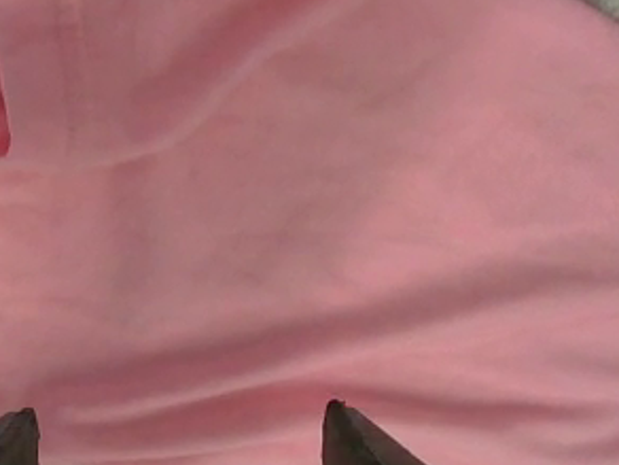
[request] Measure how far the spot at pixel (539,268) and the spot at pixel (615,20) are from each other. [cm] Number only.
[reply] 8.0
[request] Measure how far the spot at pixel (295,39) and the spot at pixel (488,438) are from each other. [cm] Number only.
[reply] 17.2
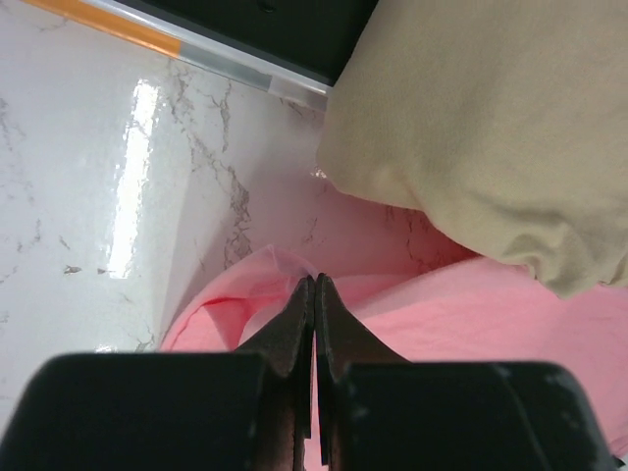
[request] Measure how far the spot at pixel (54,229) and the spot at pixel (342,78) are from each other. [cm] Number only.
[reply] 16.9
[request] Measure how far the spot at pixel (522,20) and the spot at pixel (69,349) are from each other. [cm] Number only.
[reply] 29.7
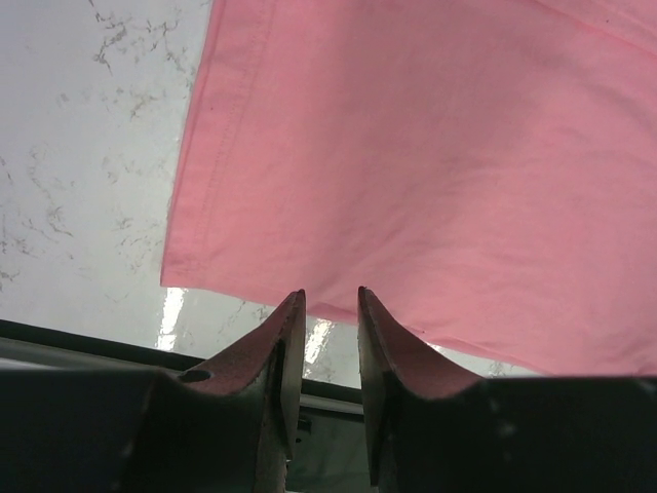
[request] Measure how far the spot at pixel (514,91) and the spot at pixel (221,180) are from each other. [cm] Number only.
[reply] 17.9
[request] Measure how far the spot at pixel (148,25) and the spot at pixel (114,31) are from each other. [cm] Number only.
[reply] 1.7
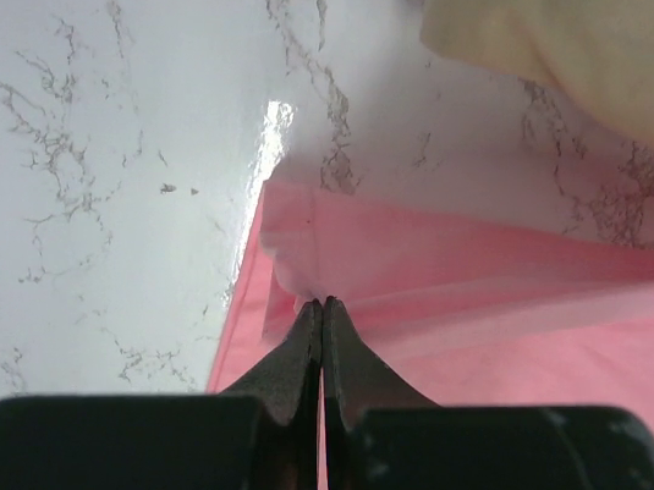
[request] Measure how far the spot at pixel (630,98) and the spot at pixel (146,241) are from each other. [cm] Number only.
[reply] 24.2
[request] Measure how far the spot at pixel (199,194) and the spot at pixel (358,80) are from each other. [cm] Number only.
[reply] 10.4
